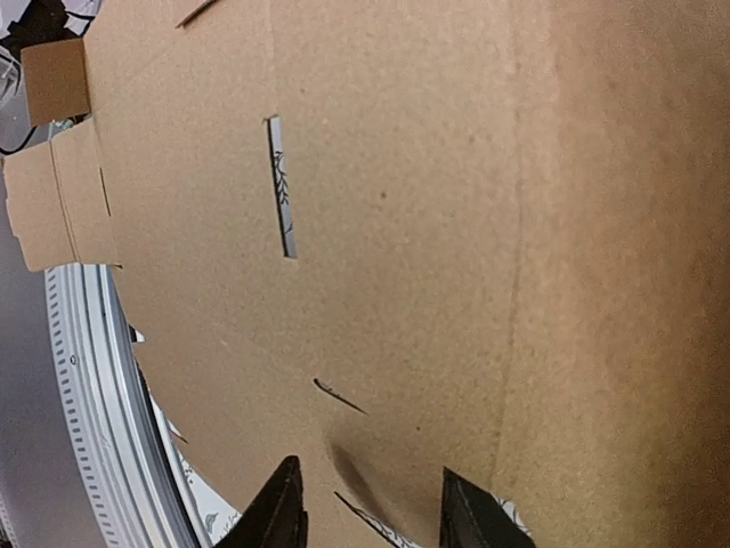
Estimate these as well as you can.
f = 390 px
point [123, 216] vs point [209, 187] closest ... point [209, 187]
point [178, 56] distance from point [123, 216] ... 11.0 centimetres
far object point [157, 419] vs point [178, 56] ... point [157, 419]
lens-to-point [403, 341] distance ... 8.3 centimetres
viewer distance to point [79, 378] ... 32.4 centimetres
